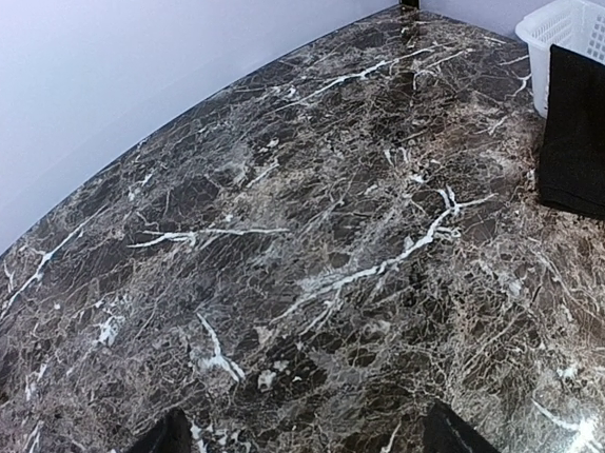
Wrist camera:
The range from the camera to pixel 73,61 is 37 cm.
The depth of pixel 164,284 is 31 cm.
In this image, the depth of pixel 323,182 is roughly 35 cm.
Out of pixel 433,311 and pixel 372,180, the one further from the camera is pixel 372,180.
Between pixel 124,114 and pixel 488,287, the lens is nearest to pixel 488,287.
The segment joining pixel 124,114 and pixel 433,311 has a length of 46 cm.
